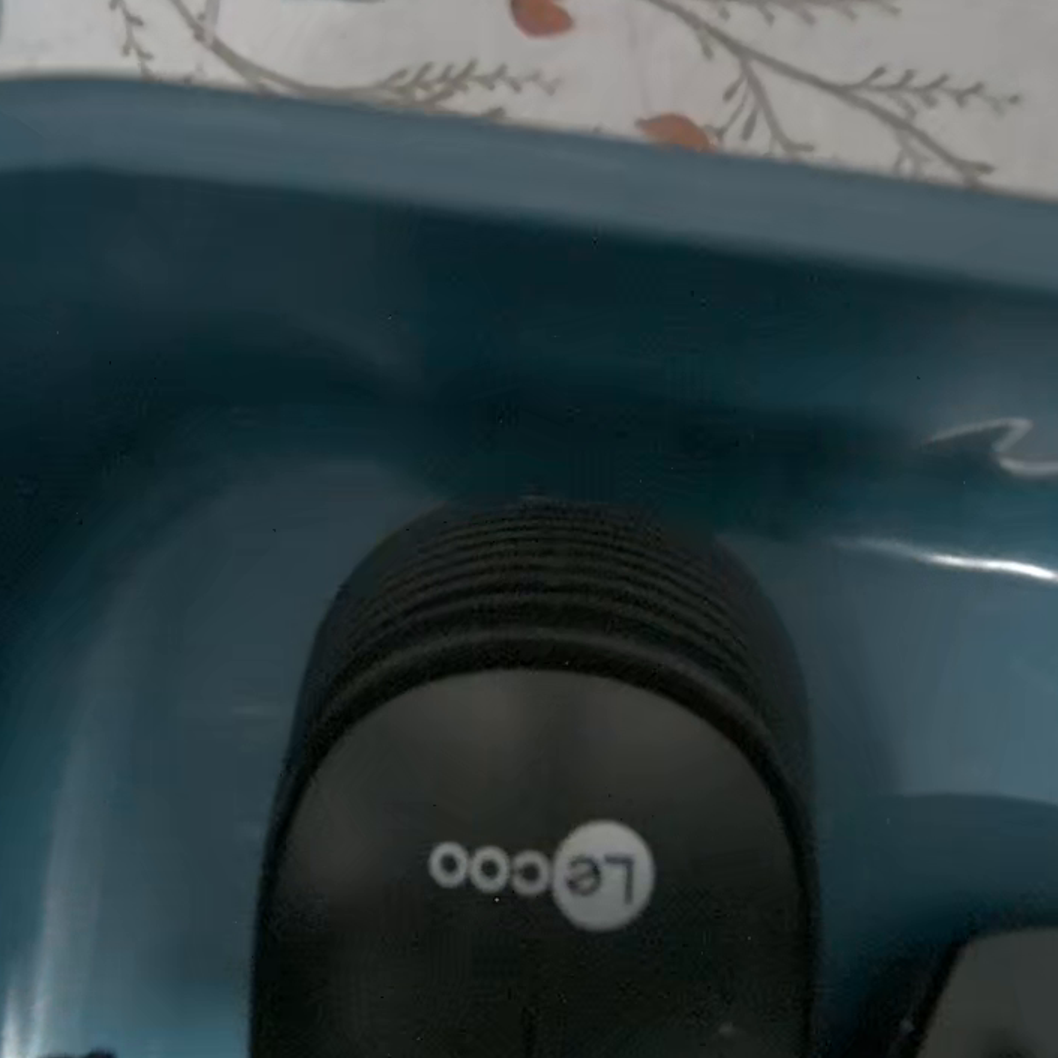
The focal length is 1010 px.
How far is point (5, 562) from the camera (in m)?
0.111
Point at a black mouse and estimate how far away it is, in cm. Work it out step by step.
Location: (532, 970)
Edges: (255, 961), (811, 980)
Apparent size = √((811 - 255)² + (980 - 961)²) = 556 px
Actual size ≈ 5.4 cm
Depth = focal length × actual size / apparent size = 1010 × 5.4 / 556 = 9.8 cm
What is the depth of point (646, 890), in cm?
9.5
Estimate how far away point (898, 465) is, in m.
0.112
